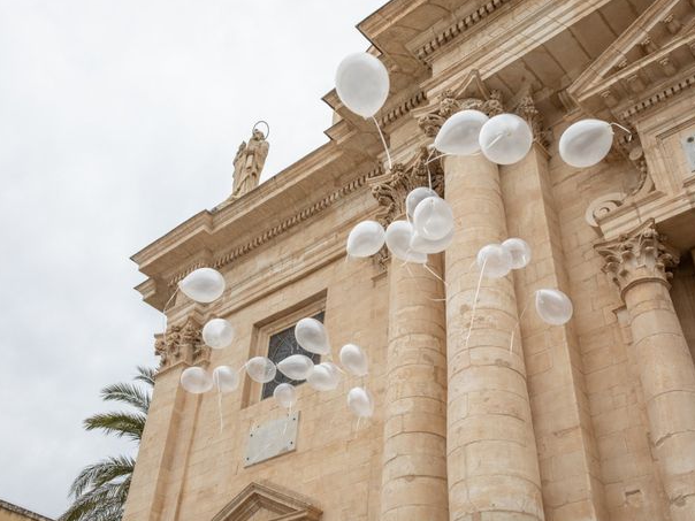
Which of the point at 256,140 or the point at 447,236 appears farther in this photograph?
the point at 256,140

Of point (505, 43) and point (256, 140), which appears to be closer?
point (505, 43)

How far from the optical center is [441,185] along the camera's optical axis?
11.3 metres

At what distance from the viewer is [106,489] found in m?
20.0

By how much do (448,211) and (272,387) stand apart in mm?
6845

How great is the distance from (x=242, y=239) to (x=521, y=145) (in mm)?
9918

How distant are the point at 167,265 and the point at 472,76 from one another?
9.07 meters

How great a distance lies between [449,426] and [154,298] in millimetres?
11296

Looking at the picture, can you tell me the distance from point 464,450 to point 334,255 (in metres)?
6.76

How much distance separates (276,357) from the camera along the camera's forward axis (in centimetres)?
1387

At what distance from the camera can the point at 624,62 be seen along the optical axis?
937 cm

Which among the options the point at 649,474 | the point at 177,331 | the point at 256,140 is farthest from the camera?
the point at 256,140

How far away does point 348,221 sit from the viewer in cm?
1402

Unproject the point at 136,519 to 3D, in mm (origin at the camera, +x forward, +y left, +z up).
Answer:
(13151, 3717, -4557)

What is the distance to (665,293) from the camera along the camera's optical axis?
8.02 m

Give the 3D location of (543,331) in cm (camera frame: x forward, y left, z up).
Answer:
(853, -224, -81)

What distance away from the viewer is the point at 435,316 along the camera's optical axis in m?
9.95

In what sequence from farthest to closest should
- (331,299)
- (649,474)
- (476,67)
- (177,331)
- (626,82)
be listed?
(177,331) > (331,299) > (476,67) > (626,82) > (649,474)

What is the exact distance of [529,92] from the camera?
10.7 metres

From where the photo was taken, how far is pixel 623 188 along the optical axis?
9.53m

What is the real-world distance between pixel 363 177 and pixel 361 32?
3.03 m

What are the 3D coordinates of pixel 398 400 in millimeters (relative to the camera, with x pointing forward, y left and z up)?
(9090, -622, -1705)

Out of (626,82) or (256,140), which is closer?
(626,82)
